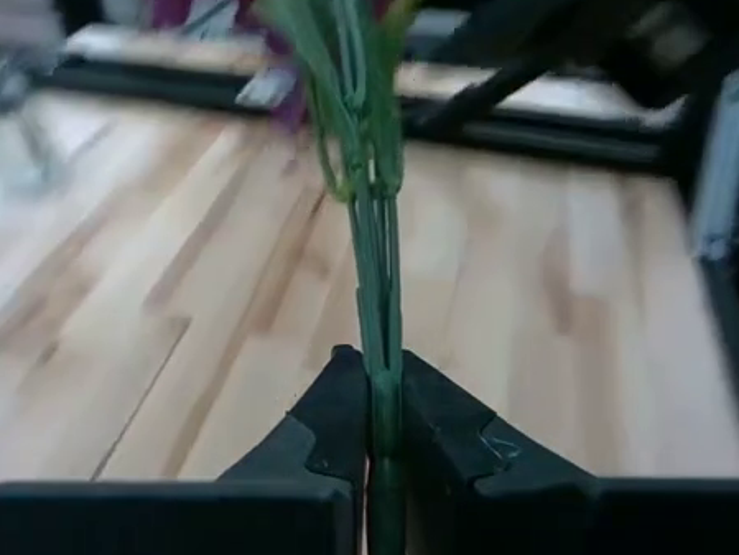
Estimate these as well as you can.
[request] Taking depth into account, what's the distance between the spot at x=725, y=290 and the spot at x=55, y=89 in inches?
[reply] 28.4
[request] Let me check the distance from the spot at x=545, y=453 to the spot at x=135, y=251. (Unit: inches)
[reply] 16.6
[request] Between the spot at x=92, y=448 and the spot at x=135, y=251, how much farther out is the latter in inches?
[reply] 4.8
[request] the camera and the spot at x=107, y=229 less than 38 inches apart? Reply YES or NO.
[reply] YES
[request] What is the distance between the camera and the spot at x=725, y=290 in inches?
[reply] 17.0
